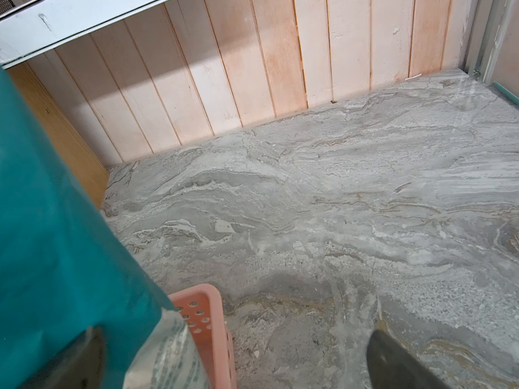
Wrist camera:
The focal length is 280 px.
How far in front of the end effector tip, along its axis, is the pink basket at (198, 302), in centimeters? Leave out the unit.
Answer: 13.0
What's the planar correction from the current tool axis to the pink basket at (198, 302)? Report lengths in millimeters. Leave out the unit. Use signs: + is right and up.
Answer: -36, -125
